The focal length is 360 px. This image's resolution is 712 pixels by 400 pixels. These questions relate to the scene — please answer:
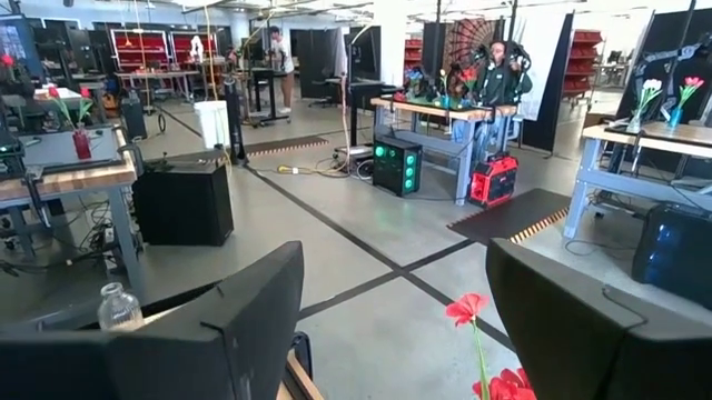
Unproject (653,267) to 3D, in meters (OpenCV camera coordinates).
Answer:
(1.821, 0.419, 2.182)

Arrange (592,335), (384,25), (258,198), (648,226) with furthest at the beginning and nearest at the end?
(384,25) > (258,198) > (648,226) > (592,335)

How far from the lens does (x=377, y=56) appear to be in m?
4.47

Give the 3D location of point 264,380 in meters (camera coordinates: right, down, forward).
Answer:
(-0.020, 0.041, 0.080)

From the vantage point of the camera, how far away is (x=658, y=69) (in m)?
2.42

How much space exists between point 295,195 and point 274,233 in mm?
869

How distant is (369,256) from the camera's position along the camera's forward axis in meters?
2.62

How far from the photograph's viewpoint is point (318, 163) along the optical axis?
4726 millimetres

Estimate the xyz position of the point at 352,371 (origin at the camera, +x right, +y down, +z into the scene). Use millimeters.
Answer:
(-9, 792, 1649)

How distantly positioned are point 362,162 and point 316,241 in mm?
1813

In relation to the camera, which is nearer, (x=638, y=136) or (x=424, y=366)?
(x=424, y=366)

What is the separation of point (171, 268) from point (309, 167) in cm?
245.3

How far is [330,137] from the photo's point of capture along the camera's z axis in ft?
18.76

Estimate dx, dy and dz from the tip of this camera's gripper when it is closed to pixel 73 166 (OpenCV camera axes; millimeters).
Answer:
(-1287, -166, 1527)

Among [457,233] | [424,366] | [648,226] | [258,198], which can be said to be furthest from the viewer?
[258,198]

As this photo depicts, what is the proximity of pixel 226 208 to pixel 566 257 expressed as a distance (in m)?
2.54

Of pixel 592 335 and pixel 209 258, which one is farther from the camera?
pixel 209 258

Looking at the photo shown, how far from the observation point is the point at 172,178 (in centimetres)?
252.8

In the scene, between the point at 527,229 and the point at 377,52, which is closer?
the point at 527,229

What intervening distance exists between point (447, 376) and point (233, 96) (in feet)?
13.77

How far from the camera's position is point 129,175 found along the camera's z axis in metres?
1.62

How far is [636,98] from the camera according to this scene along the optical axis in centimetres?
239.8

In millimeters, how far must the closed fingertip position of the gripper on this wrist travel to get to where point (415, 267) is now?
2429

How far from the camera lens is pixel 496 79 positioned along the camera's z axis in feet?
10.51

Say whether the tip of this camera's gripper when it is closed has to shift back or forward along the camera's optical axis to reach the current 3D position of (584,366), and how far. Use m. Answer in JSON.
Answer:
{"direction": "back", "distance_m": 0.042}

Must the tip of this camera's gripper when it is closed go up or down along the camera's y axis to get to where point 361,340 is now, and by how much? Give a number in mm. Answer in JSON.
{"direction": "down", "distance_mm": 704}

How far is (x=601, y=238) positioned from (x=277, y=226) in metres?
2.58
